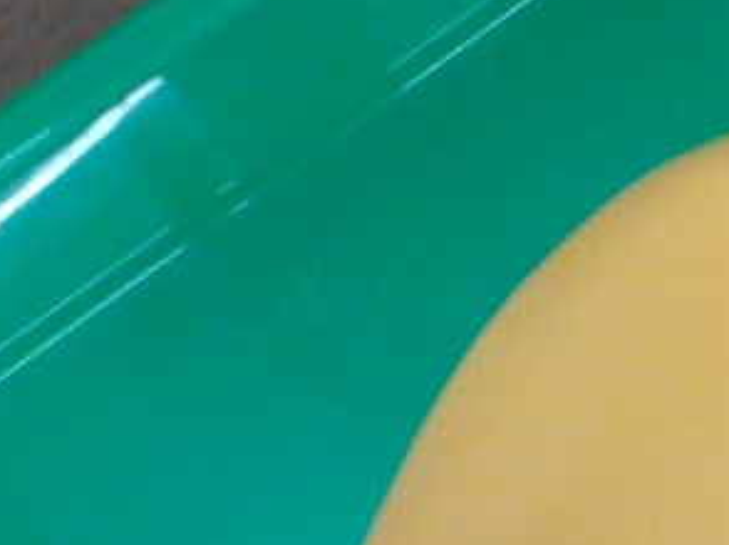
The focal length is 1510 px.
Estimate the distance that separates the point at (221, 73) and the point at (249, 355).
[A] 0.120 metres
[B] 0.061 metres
A

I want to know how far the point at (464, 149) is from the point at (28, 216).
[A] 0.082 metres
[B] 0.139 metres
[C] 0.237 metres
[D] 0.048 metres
B

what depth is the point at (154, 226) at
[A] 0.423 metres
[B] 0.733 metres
A

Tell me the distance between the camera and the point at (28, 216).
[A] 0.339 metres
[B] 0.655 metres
A

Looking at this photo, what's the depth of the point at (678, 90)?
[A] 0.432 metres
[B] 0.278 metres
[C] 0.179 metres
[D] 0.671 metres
A

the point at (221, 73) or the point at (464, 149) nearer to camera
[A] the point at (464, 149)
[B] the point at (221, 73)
B

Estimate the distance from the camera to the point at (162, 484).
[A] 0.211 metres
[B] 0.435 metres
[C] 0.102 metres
B

